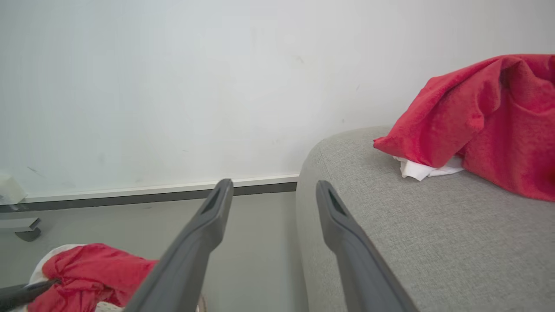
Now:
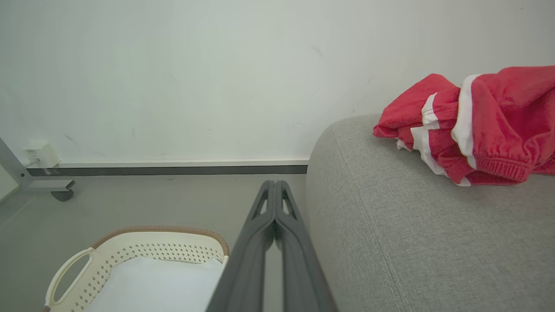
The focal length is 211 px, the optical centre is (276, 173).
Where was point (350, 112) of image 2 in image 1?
[339, 123]
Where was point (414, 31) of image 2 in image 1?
[402, 32]
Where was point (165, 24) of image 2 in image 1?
[125, 40]
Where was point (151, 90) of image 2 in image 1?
[117, 113]
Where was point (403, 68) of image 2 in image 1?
[393, 72]
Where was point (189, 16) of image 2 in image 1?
[151, 29]
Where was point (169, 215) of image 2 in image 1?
[146, 251]
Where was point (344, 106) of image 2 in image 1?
[332, 117]
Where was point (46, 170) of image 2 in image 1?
[12, 205]
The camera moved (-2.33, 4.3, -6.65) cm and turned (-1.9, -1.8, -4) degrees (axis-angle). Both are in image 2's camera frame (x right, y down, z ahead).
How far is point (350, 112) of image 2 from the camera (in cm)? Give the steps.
Same point in image 1: (339, 123)
Lens distortion: small
Corrected for the turn = (339, 123) rotated by (1.9, 1.8, 4) degrees = (350, 120)
Parallax in y = 120 − 112 = 8 px, too small to triangulate
Depth by eye ≈ 67.6 cm
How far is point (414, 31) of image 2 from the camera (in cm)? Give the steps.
Same point in image 1: (402, 32)
Lens distortion: too large to triangulate
Depth by eye ≈ 53.7 cm
